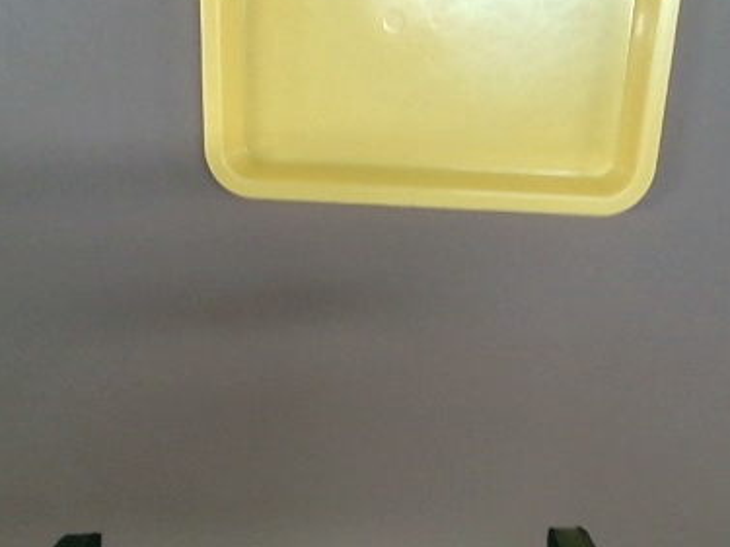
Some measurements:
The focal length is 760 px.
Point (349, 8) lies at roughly 55.2 cm from the camera.
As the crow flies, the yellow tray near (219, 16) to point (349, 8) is 9.5 cm.
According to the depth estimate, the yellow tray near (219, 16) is 54.0 cm from the camera.
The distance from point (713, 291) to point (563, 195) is 15.2 cm.
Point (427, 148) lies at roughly 57.7 cm from the camera.
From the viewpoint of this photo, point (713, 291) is 58.9 cm away.
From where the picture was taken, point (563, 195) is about 55.3 cm away.
